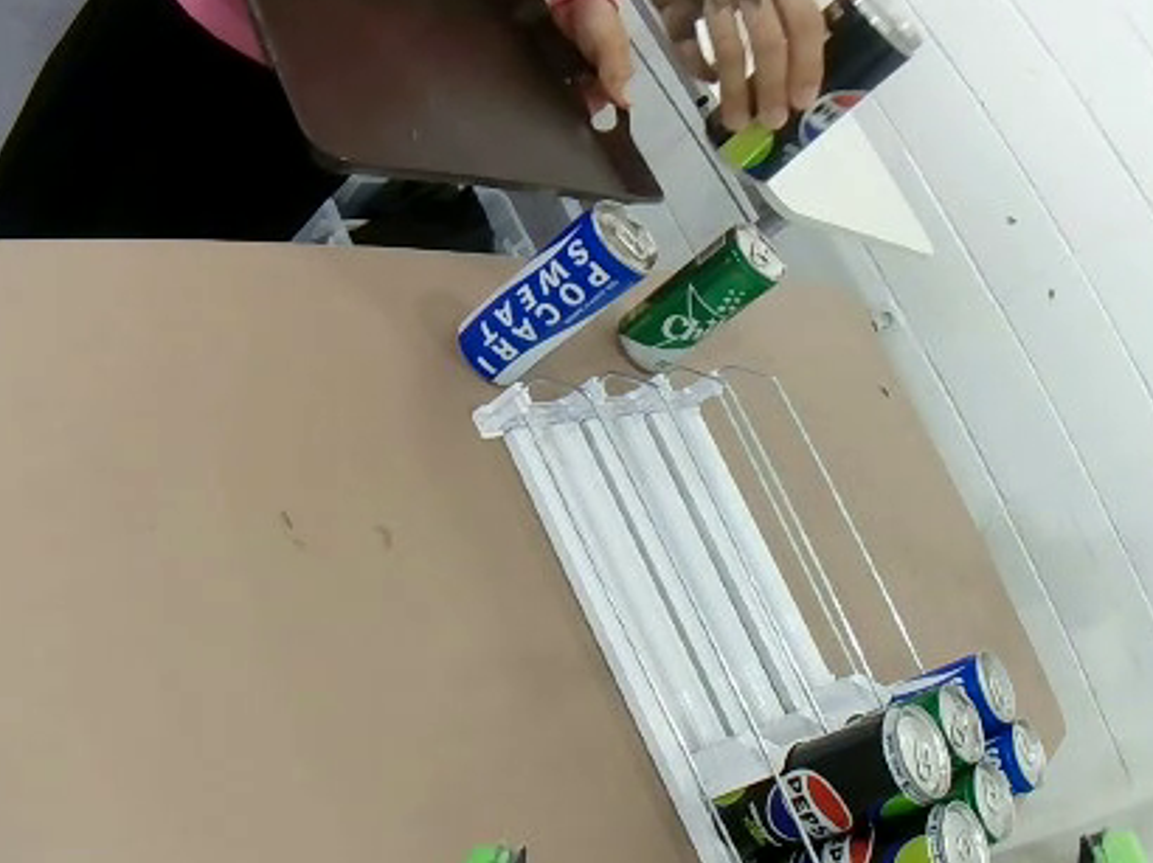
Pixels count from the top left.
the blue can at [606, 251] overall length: 13.2 centimeters
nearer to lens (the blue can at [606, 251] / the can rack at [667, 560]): the blue can
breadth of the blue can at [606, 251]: 4.5 centimeters
